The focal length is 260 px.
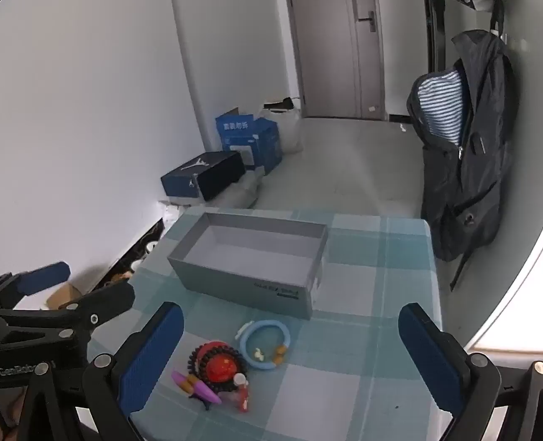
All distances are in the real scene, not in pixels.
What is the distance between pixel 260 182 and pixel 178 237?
3.468 ft

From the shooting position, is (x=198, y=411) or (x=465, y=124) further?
(x=465, y=124)

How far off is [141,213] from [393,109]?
2192mm

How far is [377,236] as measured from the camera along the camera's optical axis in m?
0.35

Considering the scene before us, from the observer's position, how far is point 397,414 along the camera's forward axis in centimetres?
16.3

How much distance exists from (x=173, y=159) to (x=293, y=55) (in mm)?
1688

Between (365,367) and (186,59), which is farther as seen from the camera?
(186,59)

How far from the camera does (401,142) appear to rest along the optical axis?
5.508 feet

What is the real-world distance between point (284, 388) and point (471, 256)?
0.58m

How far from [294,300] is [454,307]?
0.58 meters

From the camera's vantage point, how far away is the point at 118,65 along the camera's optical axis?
81.5 centimetres

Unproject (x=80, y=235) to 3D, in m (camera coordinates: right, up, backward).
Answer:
(-0.769, -0.050, -0.824)

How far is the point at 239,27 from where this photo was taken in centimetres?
146.2

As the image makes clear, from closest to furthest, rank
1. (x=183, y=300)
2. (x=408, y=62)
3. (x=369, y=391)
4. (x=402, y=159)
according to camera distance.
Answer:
(x=369, y=391)
(x=183, y=300)
(x=402, y=159)
(x=408, y=62)

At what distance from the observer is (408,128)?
75.59 inches

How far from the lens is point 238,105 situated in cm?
164.9

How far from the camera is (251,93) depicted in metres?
1.75

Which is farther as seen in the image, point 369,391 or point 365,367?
point 365,367

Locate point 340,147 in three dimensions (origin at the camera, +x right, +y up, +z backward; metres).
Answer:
(0.479, 0.517, -1.719)

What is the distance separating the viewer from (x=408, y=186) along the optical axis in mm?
1196

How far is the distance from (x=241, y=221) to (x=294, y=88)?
236.8cm

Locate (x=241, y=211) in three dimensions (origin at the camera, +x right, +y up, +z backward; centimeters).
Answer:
(-5.5, 1.6, -46.6)

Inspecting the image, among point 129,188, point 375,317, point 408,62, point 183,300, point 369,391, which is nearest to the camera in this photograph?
point 369,391
